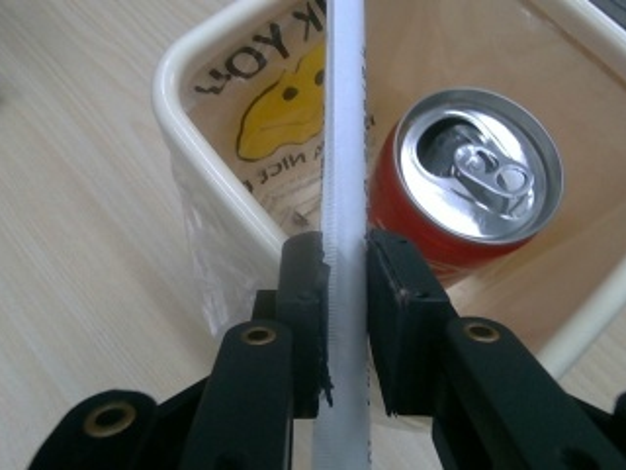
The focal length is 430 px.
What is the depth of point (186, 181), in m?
0.152
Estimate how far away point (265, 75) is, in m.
0.178
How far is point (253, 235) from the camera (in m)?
0.124
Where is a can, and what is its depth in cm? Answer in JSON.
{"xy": [468, 177], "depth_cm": 13.0}
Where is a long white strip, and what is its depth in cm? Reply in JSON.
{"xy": [341, 427], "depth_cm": 8.2}
